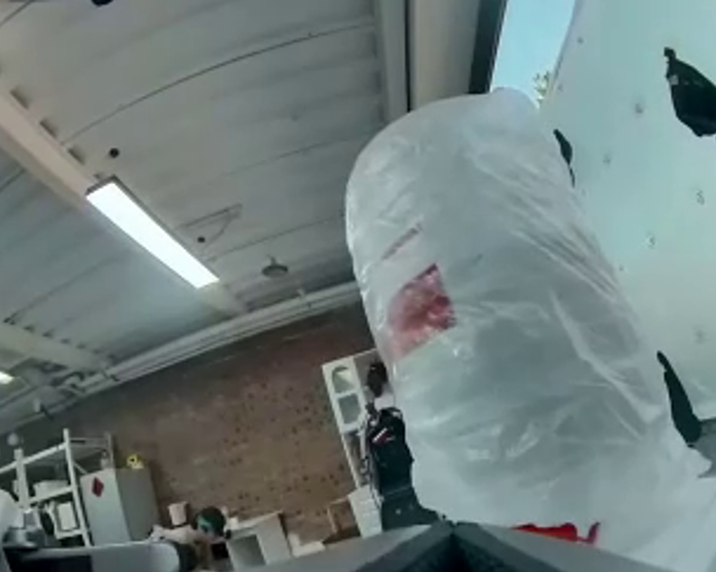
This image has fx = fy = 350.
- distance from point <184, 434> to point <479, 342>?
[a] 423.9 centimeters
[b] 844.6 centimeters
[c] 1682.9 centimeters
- [a]
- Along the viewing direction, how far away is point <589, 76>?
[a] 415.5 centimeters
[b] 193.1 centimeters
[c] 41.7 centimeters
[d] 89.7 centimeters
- [d]
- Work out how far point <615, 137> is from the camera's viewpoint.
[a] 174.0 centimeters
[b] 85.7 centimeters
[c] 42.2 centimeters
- [b]
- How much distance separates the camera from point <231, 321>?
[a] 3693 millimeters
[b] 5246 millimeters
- [a]
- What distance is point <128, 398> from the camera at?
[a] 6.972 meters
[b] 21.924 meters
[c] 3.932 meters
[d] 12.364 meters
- [c]
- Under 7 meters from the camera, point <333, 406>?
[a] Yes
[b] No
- [a]
